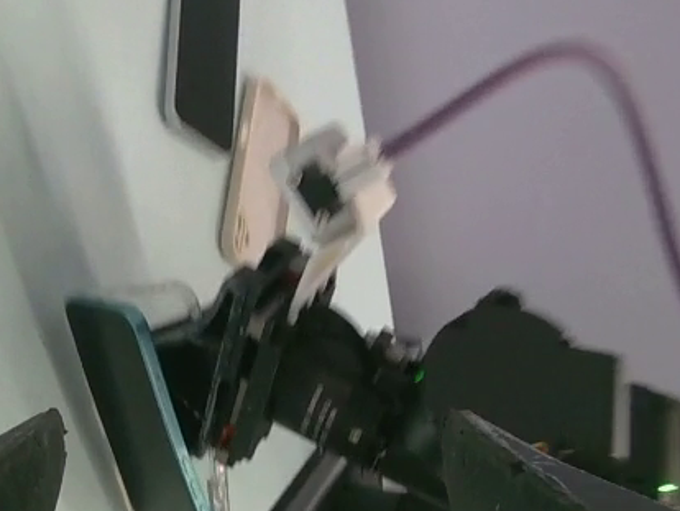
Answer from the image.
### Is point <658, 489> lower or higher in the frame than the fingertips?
Lower

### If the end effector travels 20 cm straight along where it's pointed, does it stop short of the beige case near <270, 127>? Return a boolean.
True

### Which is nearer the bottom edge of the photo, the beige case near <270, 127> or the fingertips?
The fingertips

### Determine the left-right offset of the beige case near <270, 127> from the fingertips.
1.2 cm to the right

